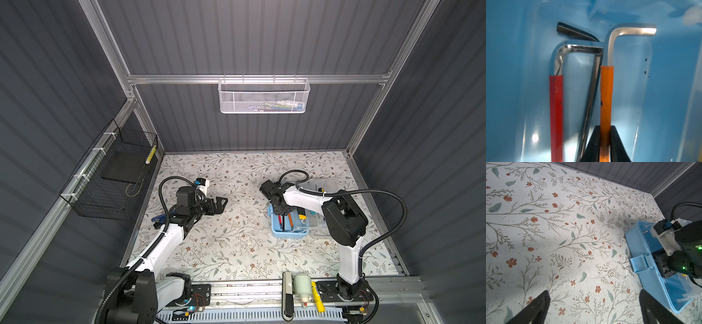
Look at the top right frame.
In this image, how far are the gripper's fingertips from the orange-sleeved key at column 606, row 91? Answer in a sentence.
The orange-sleeved key at column 606, row 91 sits 44 millimeters from the gripper's fingertips.
